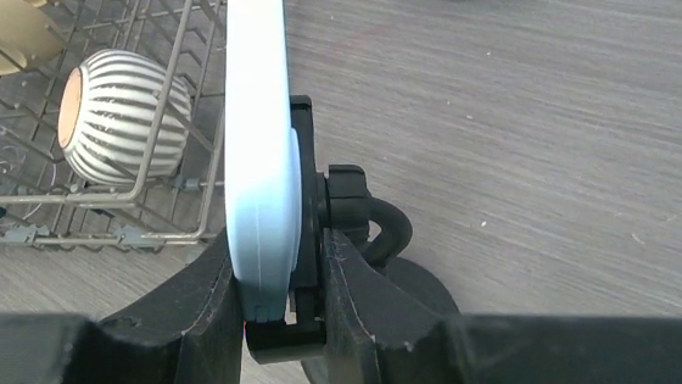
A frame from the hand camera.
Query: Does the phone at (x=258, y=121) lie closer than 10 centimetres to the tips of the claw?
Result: yes
